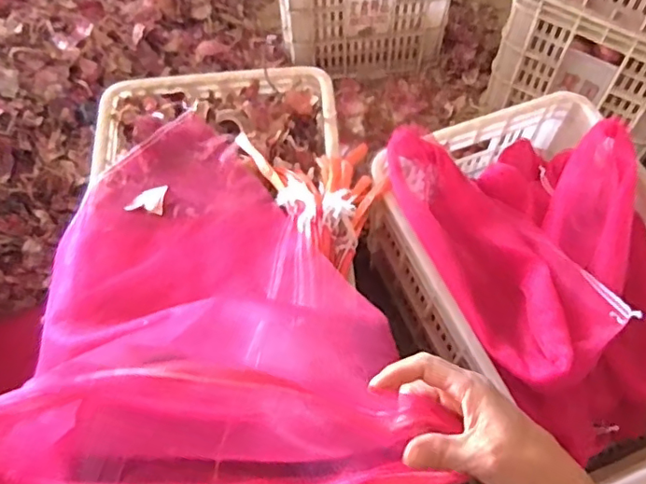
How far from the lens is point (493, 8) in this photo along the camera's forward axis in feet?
4.627

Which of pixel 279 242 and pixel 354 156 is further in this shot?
pixel 354 156

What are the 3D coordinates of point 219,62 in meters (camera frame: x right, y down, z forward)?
(-0.221, -0.379, 1.237)

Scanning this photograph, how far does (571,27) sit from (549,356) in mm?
633

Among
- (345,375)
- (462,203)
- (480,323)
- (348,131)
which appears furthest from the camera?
(348,131)

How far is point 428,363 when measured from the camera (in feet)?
1.297

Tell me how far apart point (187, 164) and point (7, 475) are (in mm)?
558

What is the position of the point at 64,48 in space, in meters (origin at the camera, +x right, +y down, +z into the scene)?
(-0.459, -0.340, 1.028)

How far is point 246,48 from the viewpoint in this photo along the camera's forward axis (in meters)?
1.305

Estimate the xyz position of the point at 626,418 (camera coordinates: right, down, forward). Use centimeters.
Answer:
(39.2, 22.9, 70.0)

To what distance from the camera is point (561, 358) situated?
622 millimetres

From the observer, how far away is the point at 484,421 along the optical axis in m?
0.369

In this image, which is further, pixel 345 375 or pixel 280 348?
pixel 280 348

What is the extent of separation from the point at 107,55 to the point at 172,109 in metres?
0.283

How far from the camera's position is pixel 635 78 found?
0.990 meters

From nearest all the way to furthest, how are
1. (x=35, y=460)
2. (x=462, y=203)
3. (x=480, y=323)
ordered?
(x=35, y=460) → (x=480, y=323) → (x=462, y=203)

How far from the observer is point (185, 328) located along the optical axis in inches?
23.19

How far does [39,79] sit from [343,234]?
0.675 metres

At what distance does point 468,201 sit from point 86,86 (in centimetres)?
70.3

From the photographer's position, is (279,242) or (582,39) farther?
(582,39)

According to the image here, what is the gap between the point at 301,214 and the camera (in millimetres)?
741

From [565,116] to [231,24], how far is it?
2.618ft

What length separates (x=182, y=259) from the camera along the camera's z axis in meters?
0.721
